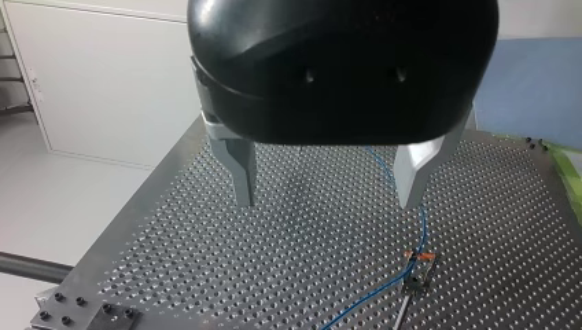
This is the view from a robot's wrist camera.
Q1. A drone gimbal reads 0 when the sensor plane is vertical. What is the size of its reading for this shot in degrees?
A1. 34

